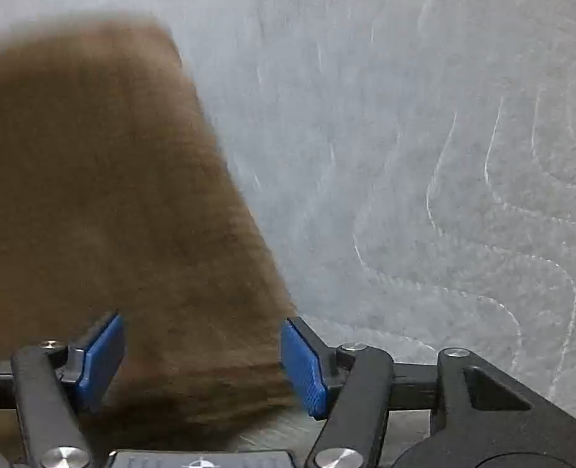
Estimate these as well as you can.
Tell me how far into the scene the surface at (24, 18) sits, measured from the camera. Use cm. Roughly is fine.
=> It's 39cm away.
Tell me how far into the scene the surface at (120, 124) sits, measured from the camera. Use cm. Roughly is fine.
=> It's 22cm away.
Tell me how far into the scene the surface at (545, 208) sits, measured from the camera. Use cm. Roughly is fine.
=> It's 29cm away.
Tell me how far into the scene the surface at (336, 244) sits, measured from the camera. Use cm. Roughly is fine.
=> It's 27cm away.
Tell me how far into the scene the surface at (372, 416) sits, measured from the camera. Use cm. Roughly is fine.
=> It's 8cm away.
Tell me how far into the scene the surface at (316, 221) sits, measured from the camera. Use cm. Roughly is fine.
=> It's 28cm away.
